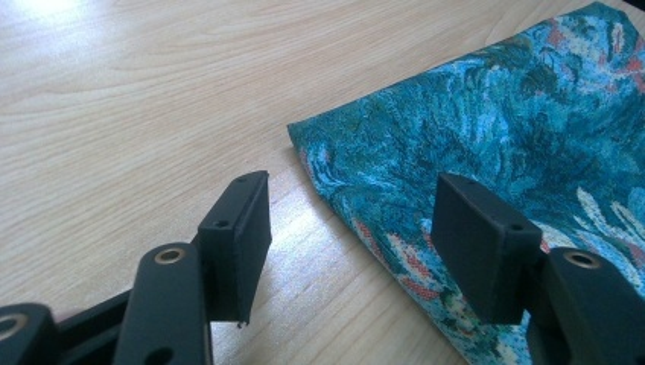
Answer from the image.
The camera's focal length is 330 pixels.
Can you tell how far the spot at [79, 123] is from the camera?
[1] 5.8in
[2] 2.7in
1
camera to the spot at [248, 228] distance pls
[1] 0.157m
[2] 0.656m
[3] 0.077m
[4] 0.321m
3
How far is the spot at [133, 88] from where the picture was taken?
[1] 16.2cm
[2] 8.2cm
1
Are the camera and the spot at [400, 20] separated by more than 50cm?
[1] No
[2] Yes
1
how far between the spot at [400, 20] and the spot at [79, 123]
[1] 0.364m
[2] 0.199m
2
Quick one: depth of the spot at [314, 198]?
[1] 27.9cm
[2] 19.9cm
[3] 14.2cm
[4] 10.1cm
3
